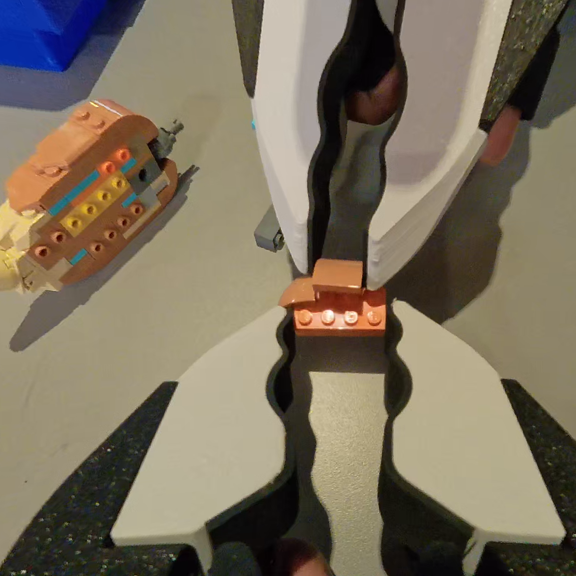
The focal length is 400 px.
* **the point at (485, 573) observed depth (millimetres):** 54
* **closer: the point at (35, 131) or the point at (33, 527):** point at (33, 527)
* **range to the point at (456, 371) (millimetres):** 89
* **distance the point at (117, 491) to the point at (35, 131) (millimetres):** 236
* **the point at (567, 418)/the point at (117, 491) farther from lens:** point at (567, 418)
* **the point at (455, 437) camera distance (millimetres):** 71
